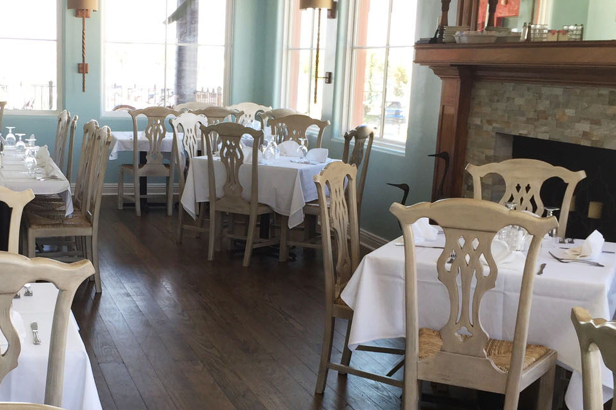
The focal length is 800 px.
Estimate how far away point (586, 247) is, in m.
3.119
